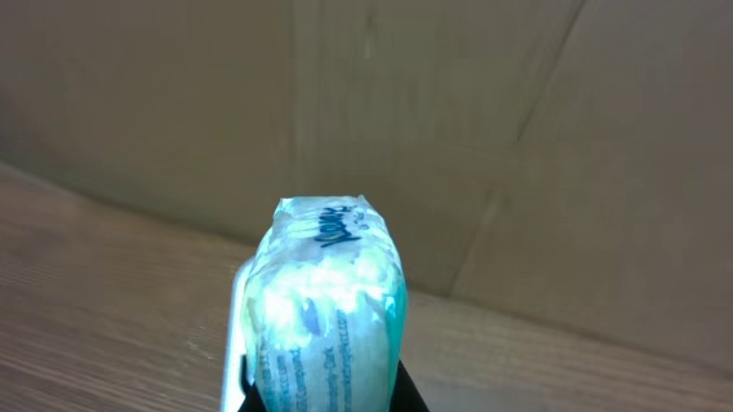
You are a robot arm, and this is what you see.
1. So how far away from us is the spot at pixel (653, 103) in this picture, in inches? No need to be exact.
9in
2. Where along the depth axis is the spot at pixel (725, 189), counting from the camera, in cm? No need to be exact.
24cm
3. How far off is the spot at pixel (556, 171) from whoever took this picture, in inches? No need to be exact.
10in
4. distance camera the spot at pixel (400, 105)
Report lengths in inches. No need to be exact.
10in
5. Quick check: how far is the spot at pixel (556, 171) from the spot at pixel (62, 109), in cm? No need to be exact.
39cm
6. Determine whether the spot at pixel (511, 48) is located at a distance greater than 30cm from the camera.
No
